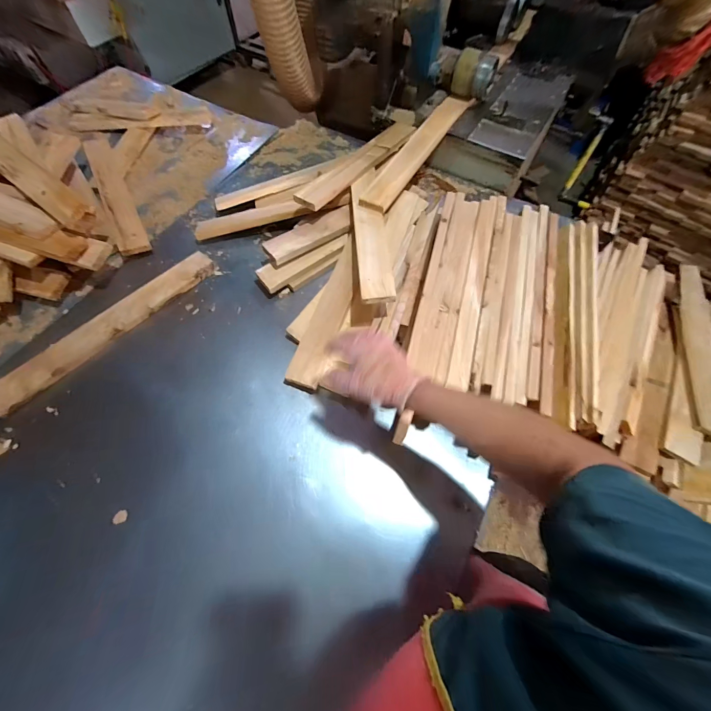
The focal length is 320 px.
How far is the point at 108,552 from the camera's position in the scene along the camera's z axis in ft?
1.807

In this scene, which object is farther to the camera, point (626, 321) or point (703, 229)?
point (703, 229)

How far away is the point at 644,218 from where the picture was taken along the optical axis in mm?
1525

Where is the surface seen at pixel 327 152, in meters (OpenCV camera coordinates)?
(-0.096, -0.689, 1.067)

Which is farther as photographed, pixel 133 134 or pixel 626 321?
pixel 133 134

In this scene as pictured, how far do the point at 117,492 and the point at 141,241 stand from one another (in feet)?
1.956

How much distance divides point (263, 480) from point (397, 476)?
0.253 m

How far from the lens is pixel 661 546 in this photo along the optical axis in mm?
199

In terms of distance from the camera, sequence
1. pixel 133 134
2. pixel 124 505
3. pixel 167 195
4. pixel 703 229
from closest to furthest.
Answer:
pixel 124 505 → pixel 167 195 → pixel 133 134 → pixel 703 229

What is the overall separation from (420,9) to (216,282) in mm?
870

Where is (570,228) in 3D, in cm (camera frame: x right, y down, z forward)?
(50.3, -29.8, 73.8)

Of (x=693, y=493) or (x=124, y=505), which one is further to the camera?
(x=693, y=493)

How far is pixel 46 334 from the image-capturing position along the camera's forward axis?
0.732 m

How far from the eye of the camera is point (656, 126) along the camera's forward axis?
1.314m

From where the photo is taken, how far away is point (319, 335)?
26.94 inches

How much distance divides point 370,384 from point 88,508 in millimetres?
574

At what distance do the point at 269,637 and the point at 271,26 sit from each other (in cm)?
148.4

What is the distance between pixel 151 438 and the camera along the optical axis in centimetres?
61.9

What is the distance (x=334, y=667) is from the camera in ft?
1.587

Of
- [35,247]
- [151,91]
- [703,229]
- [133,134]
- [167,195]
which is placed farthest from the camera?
[703,229]

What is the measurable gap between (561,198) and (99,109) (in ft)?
5.901

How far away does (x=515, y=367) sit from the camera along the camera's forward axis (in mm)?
560

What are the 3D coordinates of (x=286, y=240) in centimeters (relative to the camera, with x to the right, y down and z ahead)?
(-17.0, -28.2, 77.3)
